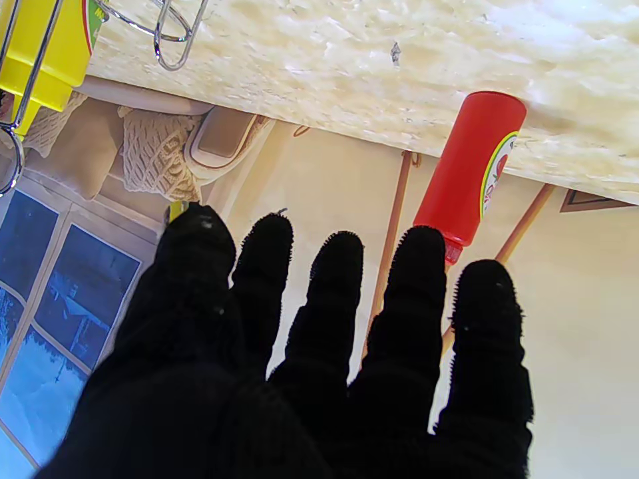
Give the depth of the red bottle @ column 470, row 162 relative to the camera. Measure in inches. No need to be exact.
about 12 inches
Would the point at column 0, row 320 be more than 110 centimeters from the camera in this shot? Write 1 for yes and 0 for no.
0
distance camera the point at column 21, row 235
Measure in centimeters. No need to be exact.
about 68 centimeters
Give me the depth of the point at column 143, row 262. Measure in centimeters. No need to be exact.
about 60 centimeters
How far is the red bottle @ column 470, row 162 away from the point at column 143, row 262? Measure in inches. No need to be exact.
about 21 inches
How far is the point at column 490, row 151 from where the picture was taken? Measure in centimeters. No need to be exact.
about 29 centimeters
